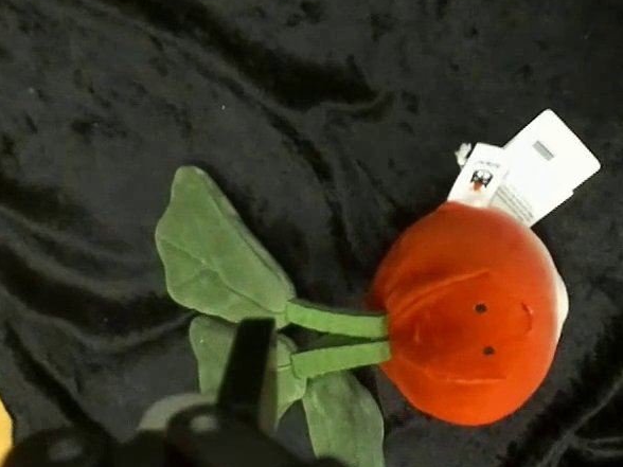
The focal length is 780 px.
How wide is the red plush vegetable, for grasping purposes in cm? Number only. 7.1
